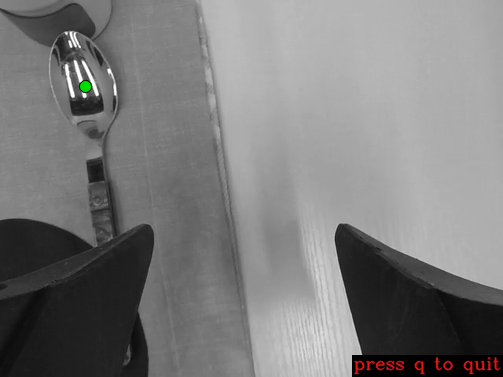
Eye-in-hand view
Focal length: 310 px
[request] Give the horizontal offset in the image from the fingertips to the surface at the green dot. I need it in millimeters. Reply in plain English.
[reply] About 102 millimetres left, I think.
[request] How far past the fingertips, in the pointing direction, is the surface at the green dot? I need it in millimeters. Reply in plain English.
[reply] Approx. 96 millimetres.
